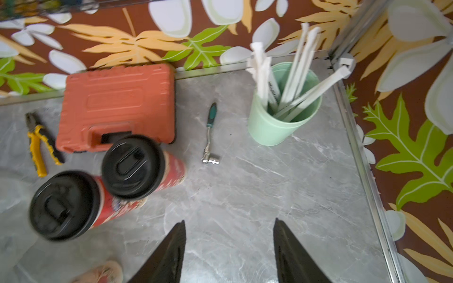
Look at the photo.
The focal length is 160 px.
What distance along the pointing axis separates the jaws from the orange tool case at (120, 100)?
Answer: 31.3 cm
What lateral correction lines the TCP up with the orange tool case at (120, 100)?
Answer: 25.4 cm left
